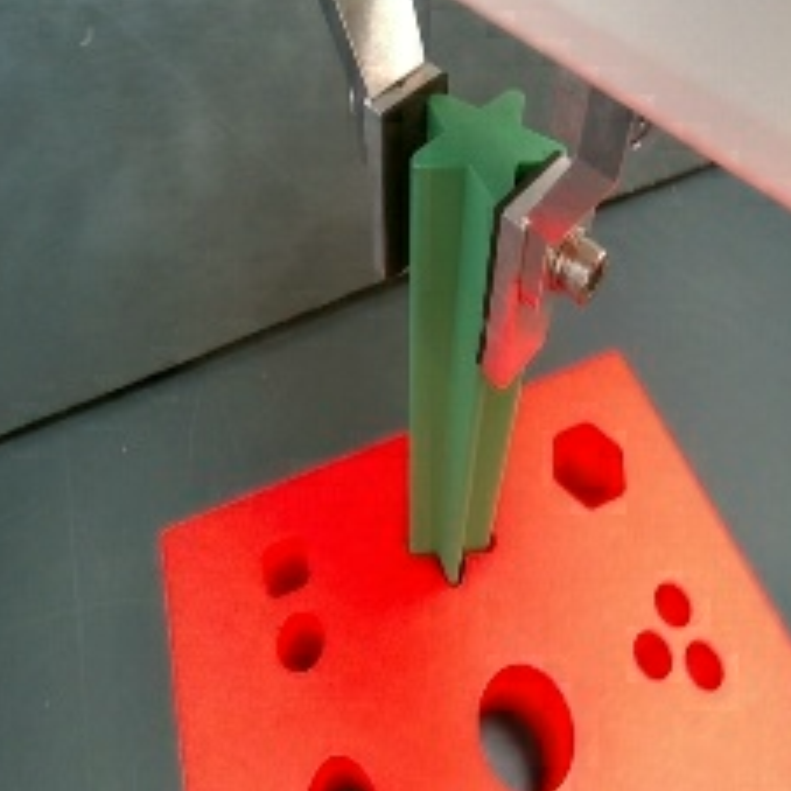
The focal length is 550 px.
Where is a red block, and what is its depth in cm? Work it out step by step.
Position in the image: (670, 705)
Endpoints: (169, 603), (768, 603)
Span in the image = 768 - 169 = 599 px
Real span ≈ 24.6 cm
Depth = focal length × real span / span in the image = 550 × 24.6 / 599 = 22.6 cm
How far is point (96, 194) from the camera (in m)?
0.310
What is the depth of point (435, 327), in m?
0.152
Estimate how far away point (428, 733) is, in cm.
20.0
